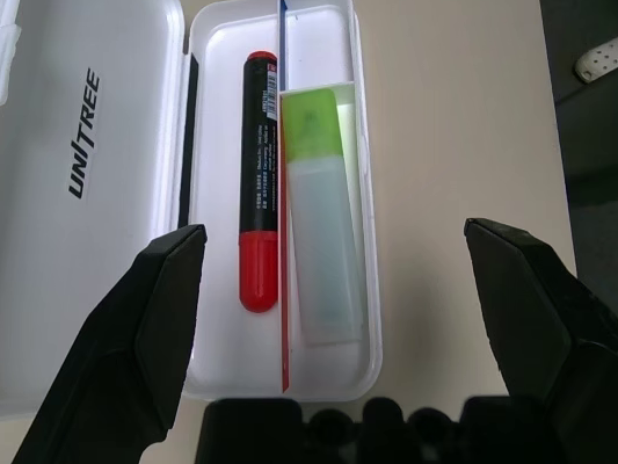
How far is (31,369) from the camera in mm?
135

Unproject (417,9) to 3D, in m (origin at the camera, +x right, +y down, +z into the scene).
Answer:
(0.055, -0.112, 0.228)

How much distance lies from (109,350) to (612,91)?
405mm

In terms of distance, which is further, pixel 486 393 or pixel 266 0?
pixel 266 0

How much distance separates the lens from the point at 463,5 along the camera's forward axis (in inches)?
8.83

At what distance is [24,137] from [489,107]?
18.5 centimetres

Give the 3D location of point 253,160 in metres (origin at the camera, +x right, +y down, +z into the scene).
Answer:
(-0.025, -0.032, 0.202)

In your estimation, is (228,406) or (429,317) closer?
(228,406)

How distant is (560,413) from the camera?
0.077 m

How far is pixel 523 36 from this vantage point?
0.213 meters

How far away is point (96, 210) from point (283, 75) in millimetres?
110

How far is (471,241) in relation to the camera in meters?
0.115

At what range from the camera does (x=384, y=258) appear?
7.64 inches

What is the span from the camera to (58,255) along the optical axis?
15.1 cm

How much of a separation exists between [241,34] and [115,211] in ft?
0.394

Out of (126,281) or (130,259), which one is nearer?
(126,281)

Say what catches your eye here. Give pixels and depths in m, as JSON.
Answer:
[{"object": "red marker", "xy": [260, 185], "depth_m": 0.198}, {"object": "flat white stick", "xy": [324, 244], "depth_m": 0.193}]

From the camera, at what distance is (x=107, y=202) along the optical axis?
0.176 metres
